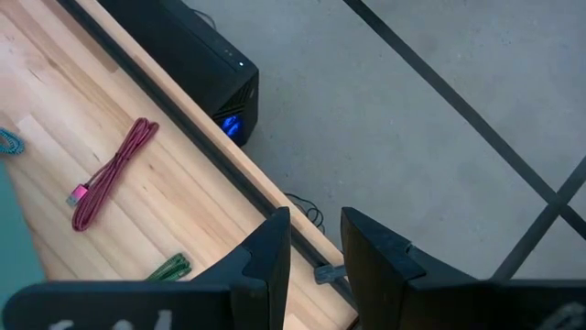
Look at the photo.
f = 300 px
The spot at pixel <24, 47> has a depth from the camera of 42.3 cm.
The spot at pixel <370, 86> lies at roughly 139.9 cm from the camera.
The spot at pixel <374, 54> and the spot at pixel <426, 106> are 35.1 cm apart.
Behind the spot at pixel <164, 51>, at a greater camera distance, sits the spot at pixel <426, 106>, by 59.3 cm.
